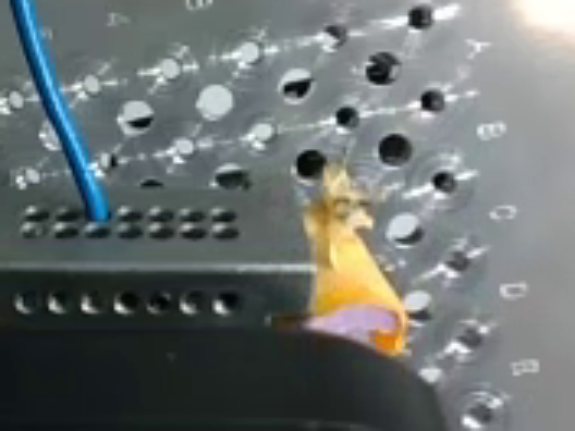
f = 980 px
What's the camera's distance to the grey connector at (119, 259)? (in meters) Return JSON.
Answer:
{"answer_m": 0.109}
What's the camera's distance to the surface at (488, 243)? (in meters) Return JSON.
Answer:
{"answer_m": 0.252}
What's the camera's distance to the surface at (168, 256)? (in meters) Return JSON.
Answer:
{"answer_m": 0.111}
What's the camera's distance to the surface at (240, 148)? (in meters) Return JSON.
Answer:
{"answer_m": 0.243}
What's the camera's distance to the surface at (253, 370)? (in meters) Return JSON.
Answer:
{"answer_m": 0.083}
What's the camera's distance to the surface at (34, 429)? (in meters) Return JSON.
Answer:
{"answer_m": 0.074}
